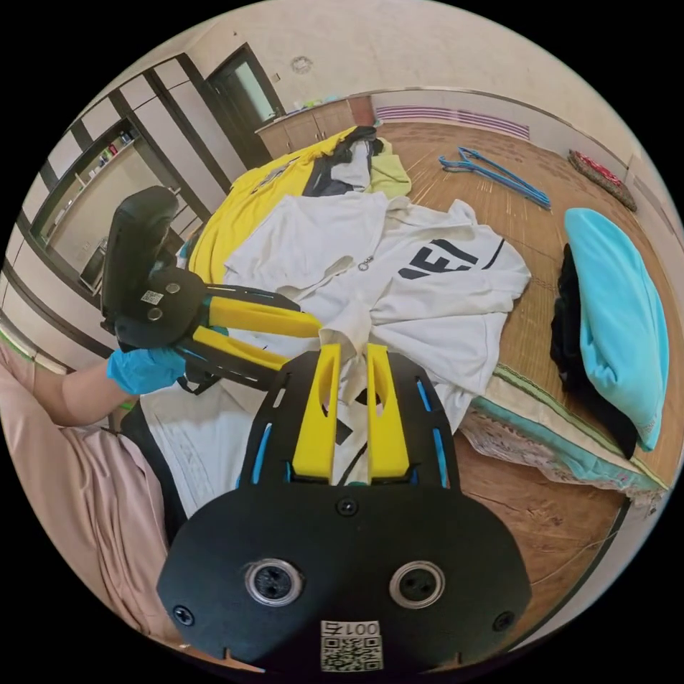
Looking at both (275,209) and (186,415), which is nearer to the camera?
(186,415)

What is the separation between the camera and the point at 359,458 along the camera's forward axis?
167 millimetres

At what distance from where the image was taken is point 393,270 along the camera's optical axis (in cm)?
29.1

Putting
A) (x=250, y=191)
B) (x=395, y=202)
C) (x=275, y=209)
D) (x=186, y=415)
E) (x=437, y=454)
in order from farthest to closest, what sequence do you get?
(x=250, y=191) → (x=275, y=209) → (x=395, y=202) → (x=186, y=415) → (x=437, y=454)

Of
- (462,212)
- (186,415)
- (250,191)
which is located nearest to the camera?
(186,415)

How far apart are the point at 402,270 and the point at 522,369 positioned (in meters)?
0.219

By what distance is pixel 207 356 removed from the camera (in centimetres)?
11.4

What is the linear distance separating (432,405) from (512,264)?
1.023ft

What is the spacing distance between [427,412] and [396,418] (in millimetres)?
14

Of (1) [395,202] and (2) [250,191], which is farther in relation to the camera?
(2) [250,191]

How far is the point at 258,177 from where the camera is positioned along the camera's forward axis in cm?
63.5

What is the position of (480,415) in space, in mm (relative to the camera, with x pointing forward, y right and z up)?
(251, 211, -110)

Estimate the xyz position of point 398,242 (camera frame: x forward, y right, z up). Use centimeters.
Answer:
(32.1, 9.9, 17.5)

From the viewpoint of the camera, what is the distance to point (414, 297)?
0.765 ft

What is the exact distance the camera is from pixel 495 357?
0.185m

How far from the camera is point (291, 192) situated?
0.448 m

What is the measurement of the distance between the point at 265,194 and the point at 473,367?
0.682m

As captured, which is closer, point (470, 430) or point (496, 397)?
point (496, 397)

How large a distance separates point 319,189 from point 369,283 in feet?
1.206

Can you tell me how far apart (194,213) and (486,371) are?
3.404 metres

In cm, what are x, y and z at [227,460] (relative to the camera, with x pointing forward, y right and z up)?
(19.2, -13.7, -14.0)

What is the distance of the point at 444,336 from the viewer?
200 millimetres

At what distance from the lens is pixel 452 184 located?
41.1 cm
